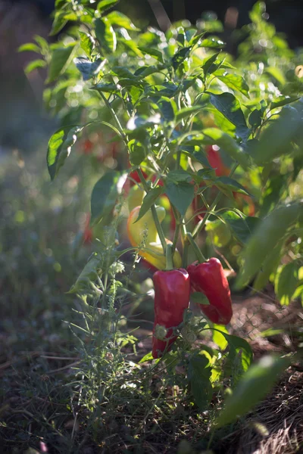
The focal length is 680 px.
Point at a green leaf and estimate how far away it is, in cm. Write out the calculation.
Location: (266, 240)
Endpoints: (236, 286), (293, 203)
Apparent size = √((293 − 236)² + (286 − 203)²) = 101 px
Real size ≈ 10.5 cm
Distance from the camera = focal length × real size / apparent size = 680 × 10.5 / 101 = 70.7 cm
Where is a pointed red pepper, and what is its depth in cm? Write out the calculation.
Location: (169, 305)
Endpoints: (159, 357), (170, 245)
Apparent size = √((170 − 159)² + (357 − 245)²) = 113 px
Real size ≈ 14.5 cm
Distance from the camera = focal length × real size / apparent size = 680 × 14.5 / 113 = 87.3 cm
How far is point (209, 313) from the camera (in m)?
0.925
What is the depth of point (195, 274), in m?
0.912
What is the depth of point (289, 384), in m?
0.954
